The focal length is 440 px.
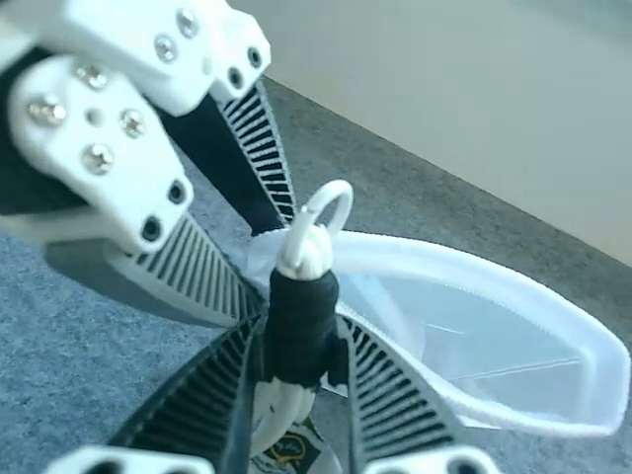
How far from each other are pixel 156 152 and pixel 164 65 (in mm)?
17

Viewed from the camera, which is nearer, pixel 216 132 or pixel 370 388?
pixel 370 388

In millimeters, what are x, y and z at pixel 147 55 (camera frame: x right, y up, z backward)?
(-34, 35, -85)

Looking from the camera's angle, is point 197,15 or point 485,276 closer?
point 197,15

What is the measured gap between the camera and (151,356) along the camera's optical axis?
29.4 centimetres

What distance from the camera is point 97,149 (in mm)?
79

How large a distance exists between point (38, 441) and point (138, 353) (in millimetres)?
71

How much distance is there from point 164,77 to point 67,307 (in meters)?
0.268

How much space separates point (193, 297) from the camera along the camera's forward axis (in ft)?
0.369

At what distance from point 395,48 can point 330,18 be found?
9.1 centimetres

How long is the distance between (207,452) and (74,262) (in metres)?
0.047

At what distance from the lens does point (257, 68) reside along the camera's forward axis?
0.396ft

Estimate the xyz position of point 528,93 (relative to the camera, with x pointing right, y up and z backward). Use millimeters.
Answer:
(222, 160, -495)

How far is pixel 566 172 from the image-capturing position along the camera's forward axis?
52.3 centimetres

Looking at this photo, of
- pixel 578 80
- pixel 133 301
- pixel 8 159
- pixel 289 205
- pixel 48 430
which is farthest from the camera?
pixel 578 80

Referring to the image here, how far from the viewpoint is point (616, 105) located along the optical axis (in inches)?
18.27

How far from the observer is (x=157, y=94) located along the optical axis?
3.63 inches

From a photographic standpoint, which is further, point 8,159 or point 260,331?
point 260,331

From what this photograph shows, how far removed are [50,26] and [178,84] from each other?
25mm

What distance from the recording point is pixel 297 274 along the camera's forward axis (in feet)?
0.344

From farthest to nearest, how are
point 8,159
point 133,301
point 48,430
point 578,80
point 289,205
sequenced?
point 578,80 > point 48,430 > point 289,205 > point 133,301 > point 8,159

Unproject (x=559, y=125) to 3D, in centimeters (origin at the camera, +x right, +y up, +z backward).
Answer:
(25.8, 12.5, -49.9)

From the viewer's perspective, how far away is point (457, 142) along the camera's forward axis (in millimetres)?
560
